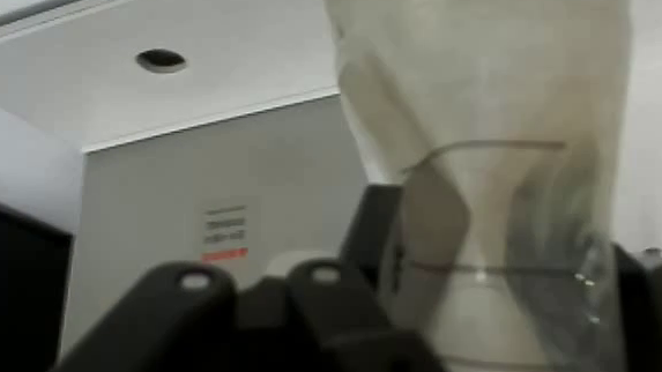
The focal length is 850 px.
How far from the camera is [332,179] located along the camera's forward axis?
1.195 feet

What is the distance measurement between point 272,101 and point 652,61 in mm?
177

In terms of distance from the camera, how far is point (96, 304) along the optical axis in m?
0.402

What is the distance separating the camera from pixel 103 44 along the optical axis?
34.2 cm

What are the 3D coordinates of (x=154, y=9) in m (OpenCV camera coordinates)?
(-0.068, -0.067, 0.319)

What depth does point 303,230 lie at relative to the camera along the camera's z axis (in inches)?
14.25

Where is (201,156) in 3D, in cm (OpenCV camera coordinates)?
(-6.2, -1.4, 40.3)

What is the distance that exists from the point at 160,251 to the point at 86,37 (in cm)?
10.9

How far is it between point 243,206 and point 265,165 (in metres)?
0.021

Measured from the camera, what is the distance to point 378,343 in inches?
4.00

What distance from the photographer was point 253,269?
1.205ft

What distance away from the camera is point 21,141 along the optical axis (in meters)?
0.480

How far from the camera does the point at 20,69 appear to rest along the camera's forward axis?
1.187ft

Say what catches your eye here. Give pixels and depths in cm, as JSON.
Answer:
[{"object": "red-lined sticker", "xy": [224, 232], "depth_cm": 38.2}]

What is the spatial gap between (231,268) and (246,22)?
110 mm
